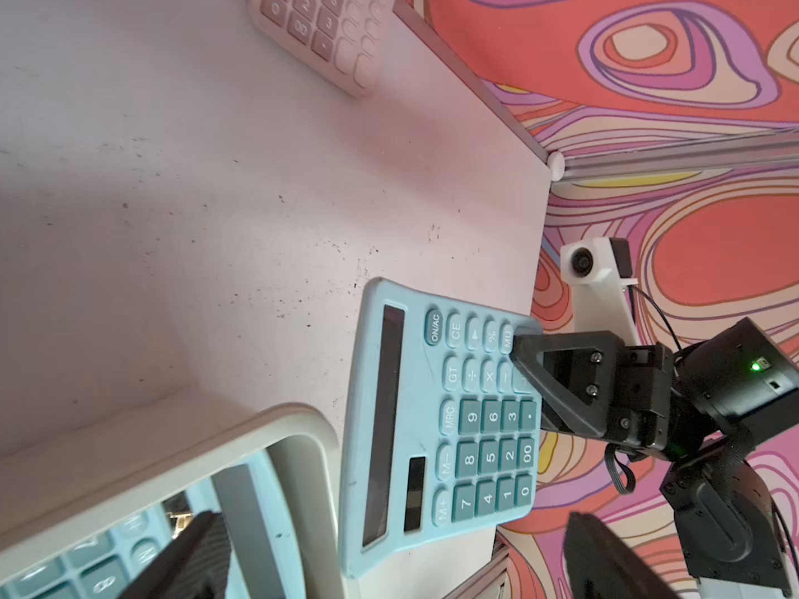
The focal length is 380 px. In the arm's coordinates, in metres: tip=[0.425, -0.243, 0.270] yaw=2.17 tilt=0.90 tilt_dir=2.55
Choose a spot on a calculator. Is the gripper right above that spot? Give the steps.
Calculator: at (436, 422)
Where the gripper would land: (139, 358)
Offset right in the picture ≈ 0.083 m
Offset up in the picture ≈ -0.017 m
Picture right, in the arm's axes = (cos(yaw), sin(yaw)) = (cos(2.17), sin(2.17)) = (-0.564, 0.826)
Picture up, in the arm's axes = (-sin(yaw), cos(yaw)) = (-0.826, -0.564)
Move = offset right * picture right + offset up * picture up = 0.083 * (-0.564, 0.826) + (-0.017) * (-0.826, -0.564) = (-0.033, 0.078) m
New position = tip + move = (0.425, -0.243) + (-0.033, 0.078) = (0.392, -0.165) m
Length of the move = sqrt((-0.033)^2 + 0.078^2) = 0.085 m
Lined up (within 0.02 m)? 0.085 >= 0.02, so no
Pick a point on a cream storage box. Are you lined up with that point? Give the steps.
Cream storage box: at (311, 454)
Where the gripper would land: (139, 358)
Offset right in the picture ≈ 0.040 m
Offset up in the picture ≈ -0.035 m
Picture right, in the arm's axes = (cos(yaw), sin(yaw)) = (cos(2.17), sin(2.17)) = (-0.564, 0.826)
Picture up, in the arm's axes = (-sin(yaw), cos(yaw)) = (-0.826, -0.564)
Move = offset right * picture right + offset up * picture up = 0.040 * (-0.564, 0.826) + (-0.035) * (-0.826, -0.564) = (0.006, 0.053) m
New position = tip + move = (0.425, -0.243) + (0.006, 0.053) = (0.431, -0.190) m
Length of the move = sqrt(0.006^2 + 0.053^2) = 0.053 m
Lined up (within 0.02 m)? 0.053 >= 0.02, so no
